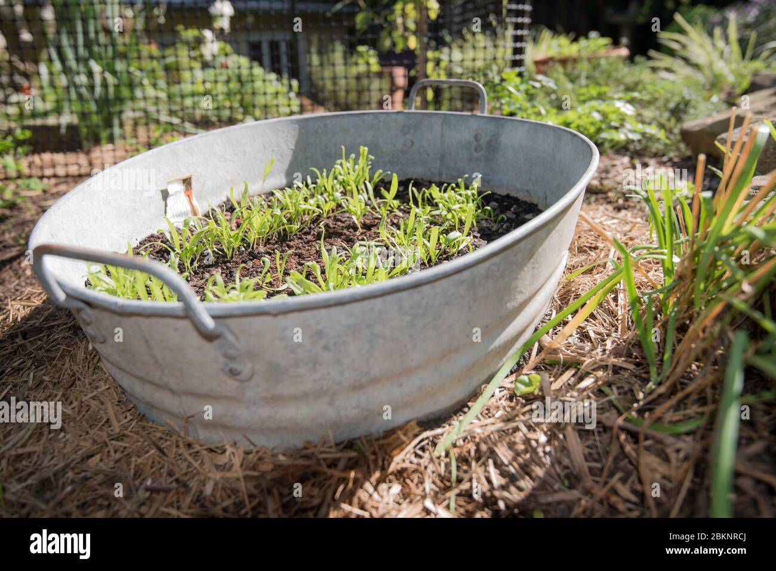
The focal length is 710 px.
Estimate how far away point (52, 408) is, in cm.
83.8
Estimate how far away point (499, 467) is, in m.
0.73
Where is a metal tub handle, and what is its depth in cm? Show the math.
Pixel: (152, 270)
Endpoints: (36, 248), (251, 367)
Span in the image = sqrt((251 - 36)**2 + (367 - 248)**2) = 246 px
Physical span ~ 21.2 cm
Distance from the camera = focal length * physical span / span in the image = 710 * 21.2 / 246 = 61.2 cm
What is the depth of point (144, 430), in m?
0.78
